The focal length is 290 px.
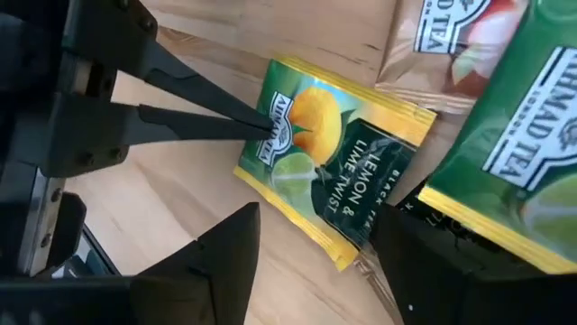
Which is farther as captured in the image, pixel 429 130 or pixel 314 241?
pixel 314 241

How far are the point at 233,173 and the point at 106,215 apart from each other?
0.604 ft

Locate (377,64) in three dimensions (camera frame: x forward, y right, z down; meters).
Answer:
(0.100, 0.028, -0.034)

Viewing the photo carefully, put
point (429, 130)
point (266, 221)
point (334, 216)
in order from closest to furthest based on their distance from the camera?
1. point (429, 130)
2. point (334, 216)
3. point (266, 221)

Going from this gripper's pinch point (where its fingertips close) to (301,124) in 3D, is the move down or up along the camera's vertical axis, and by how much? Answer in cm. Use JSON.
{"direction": "up", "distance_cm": 3.4}

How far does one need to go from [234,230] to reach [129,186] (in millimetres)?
188

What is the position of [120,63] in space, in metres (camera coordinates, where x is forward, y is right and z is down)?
(0.124, -0.074, -0.042)

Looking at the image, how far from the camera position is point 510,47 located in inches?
2.91

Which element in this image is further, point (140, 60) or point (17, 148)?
point (140, 60)

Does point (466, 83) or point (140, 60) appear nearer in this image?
point (466, 83)

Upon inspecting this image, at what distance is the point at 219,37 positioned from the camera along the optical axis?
0.147 meters

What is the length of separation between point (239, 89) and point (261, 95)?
0.015 m

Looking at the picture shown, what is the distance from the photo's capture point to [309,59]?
4.57 inches

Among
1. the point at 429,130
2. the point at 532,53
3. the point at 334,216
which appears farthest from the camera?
the point at 334,216

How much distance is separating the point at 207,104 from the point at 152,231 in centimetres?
12.7

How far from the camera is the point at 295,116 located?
123 millimetres

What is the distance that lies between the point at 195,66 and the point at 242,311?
5.15 inches

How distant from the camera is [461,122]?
86 millimetres

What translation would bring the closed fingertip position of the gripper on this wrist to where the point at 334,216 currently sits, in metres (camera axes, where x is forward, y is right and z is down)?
(0.006, 0.005, 0.002)

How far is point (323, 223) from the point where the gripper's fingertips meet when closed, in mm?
12

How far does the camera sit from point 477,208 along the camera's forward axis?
80 mm

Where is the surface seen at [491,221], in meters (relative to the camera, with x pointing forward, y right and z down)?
(0.078, 0.053, 0.016)

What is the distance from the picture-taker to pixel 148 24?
0.451 ft

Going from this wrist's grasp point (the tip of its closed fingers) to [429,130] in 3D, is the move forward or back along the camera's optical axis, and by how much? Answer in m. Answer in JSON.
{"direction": "back", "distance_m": 0.018}

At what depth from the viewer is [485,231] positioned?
7.9cm

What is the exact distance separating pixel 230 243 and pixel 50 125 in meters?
0.085

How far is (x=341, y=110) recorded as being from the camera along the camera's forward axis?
10.9cm
